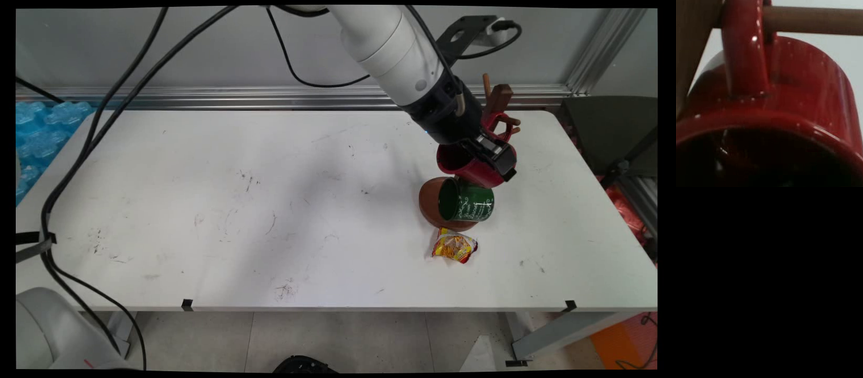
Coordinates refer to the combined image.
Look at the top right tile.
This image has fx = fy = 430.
1. Along the optical axis, what's the offset from the peg at x=827, y=21 to pixel x=704, y=59? (in inches) Digits only.
12.3
2. Which of pixel x=746, y=46 and pixel x=831, y=3 is at the greater distance from the camera?
pixel x=831, y=3
3. For this photo, is pixel x=750, y=104 or pixel x=852, y=6 closer to the camera?
pixel x=750, y=104
4. If I'm looking through this camera, how far away is pixel x=681, y=30? (in inches) Digits only.
6.1
5. What is the direct line distance between pixel x=704, y=59 and the peg at x=827, y=21? (in inches) Digits only.
12.8
6. Please tell me the depth of pixel x=824, y=30 as seen from the camera. (in inches) Digits only.
5.7
7. Between pixel x=750, y=104 and pixel x=746, y=46, how far is it? (in inches) Digits only.
0.8
